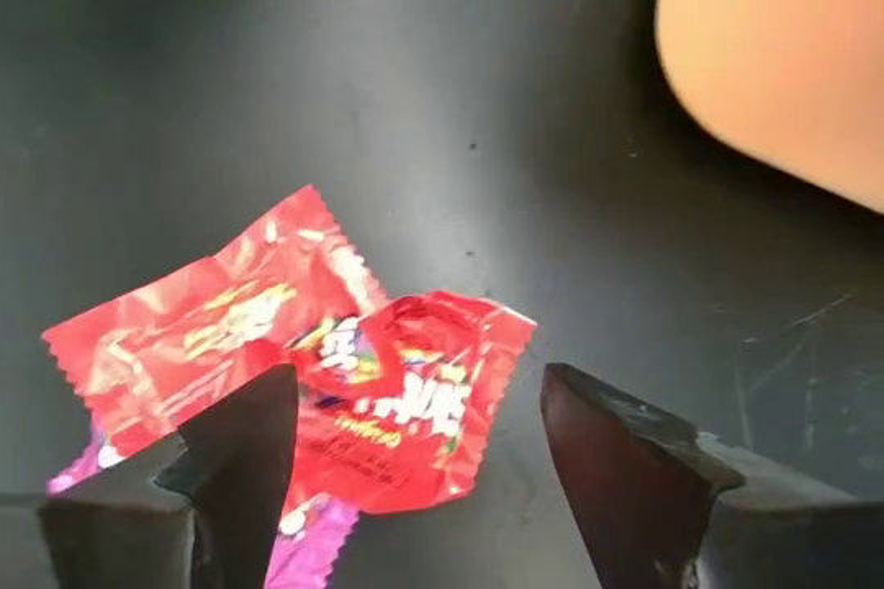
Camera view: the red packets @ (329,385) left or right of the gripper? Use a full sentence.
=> Compared with the jaws, the red packets @ (329,385) is off to the left.
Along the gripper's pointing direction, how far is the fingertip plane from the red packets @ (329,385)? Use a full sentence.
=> Looking down the gripper's axis, the fingertips are behind the red packets @ (329,385) by 1.1 inches.
